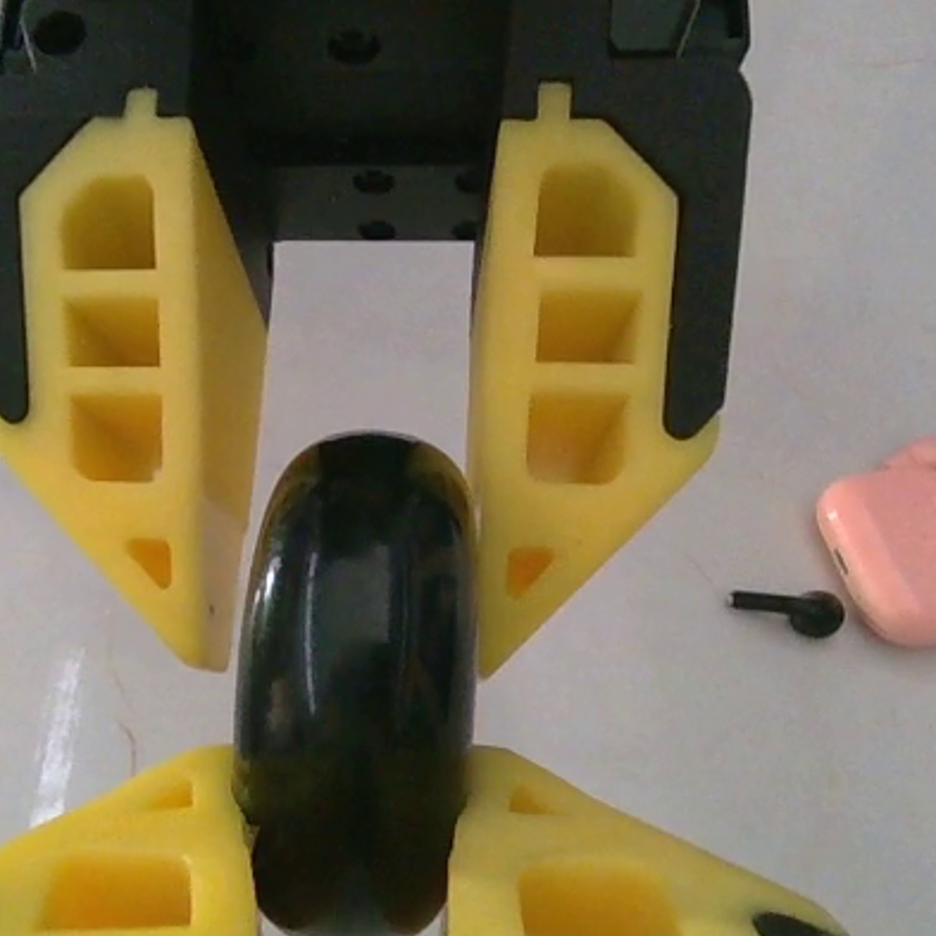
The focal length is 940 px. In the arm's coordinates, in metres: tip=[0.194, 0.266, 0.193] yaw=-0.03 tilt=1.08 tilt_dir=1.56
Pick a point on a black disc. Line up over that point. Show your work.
Black disc: pixel (356, 591)
Going straight down, the gripper lands at: (356, 806)
Offset right in the picture ≈ 0.001 m
Offset up in the picture ≈ 0.008 m
Picture right, in the arm's axes = (cos(yaw), sin(yaw)) = (cos(-0.03), sin(-0.03)) = (1.000, -0.030)
Picture up, in the arm's axes = (-sin(yaw), cos(yaw)) = (0.030, 1.000)
Move = offset right × picture right + offset up × picture up = 0.001 × (1.000, -0.030) + 0.008 × (0.030, 1.000) = (0.001, 0.008) m
Goal = tip + move = (0.194, 0.266) + (0.001, 0.008) = (0.195, 0.274) m
Distance to move = √(0.001² + 0.008²) = 0.008 m
Lined up to begin with (within 0.02 m)? 0.008 < 0.02, so yes
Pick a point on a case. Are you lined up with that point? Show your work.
Case: pixel (910, 563)
Going straight down, the gripper lands at: (356, 806)
Offset right in the picture ≈ 0.164 m
Offset up in the picture ≈ 0.115 m
Picture right, in the arm's axes = (cos(yaw), sin(yaw)) = (cos(-0.03), sin(-0.03)) = (1.000, -0.030)
Picture up, in the arm's axes = (-sin(yaw), cos(yaw)) = (0.030, 1.000)
Move = offset right × picture right + offset up × picture up = 0.164 × (1.000, -0.030) + 0.115 × (0.030, 1.000) = (0.167, 0.110) m
Goal = tip + move = (0.194, 0.266) + (0.167, 0.110) = (0.361, 0.376) m
Distance to move = √(0.167² + 0.110²) = 0.200 m
Lined up (within 0.02 m)? 0.200 ≥ 0.02, so no
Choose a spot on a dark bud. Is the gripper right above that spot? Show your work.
Dark bud: pixel (789, 608)
Going straight down, the gripper lands at: (356, 806)
Offset right in the picture ≈ 0.128 m
Offset up in the picture ≈ 0.106 m
Picture right, in the arm's axes = (cos(yaw), sin(yaw)) = (cos(-0.03), sin(-0.03)) = (1.000, -0.030)
Picture up, in the arm's axes = (-sin(yaw), cos(yaw)) = (0.030, 1.000)
Move = offset right × picture right + offset up × picture up = 0.128 × (1.000, -0.030) + 0.106 × (0.030, 1.000) = (0.131, 0.102) m
Goal = tip + move = (0.194, 0.266) + (0.131, 0.102) = (0.325, 0.368) m
Distance to move = √(0.131² + 0.102²) = 0.166 m
Lined up (within 0.02 m)? 0.166 ≥ 0.02, so no
